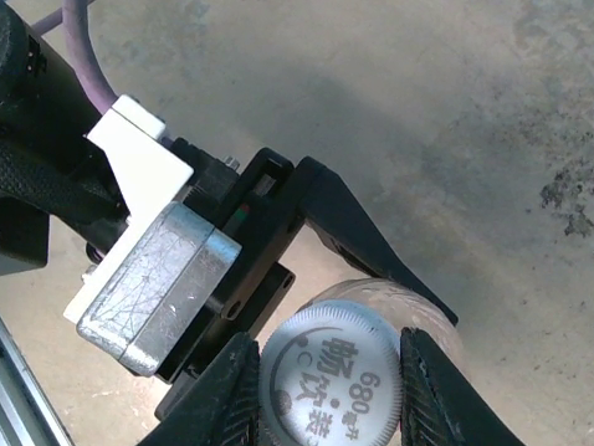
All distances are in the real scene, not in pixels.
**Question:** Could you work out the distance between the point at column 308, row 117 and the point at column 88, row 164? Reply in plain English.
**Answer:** It's about 24.3 cm.

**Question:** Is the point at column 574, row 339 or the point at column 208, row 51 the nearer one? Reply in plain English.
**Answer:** The point at column 574, row 339 is closest.

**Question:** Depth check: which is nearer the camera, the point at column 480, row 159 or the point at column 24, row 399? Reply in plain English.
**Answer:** The point at column 480, row 159 is the nearer one.

